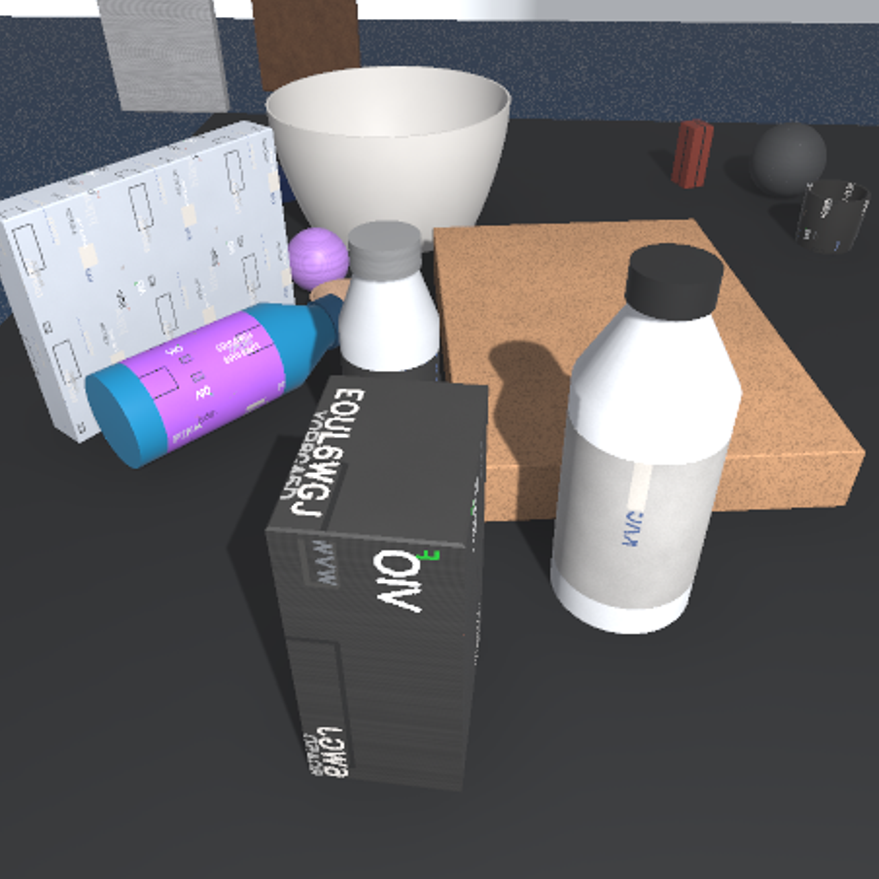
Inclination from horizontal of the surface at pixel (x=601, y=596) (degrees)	90
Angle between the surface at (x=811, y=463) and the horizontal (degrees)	88
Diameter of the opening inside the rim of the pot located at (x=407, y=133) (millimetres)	176
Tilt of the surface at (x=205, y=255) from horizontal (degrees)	90
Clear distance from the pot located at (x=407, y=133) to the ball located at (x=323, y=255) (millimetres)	27
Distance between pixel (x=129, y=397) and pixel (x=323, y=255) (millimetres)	193
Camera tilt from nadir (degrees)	52
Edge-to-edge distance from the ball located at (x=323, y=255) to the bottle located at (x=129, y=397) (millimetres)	56
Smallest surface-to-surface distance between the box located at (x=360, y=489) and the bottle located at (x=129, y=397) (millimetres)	134
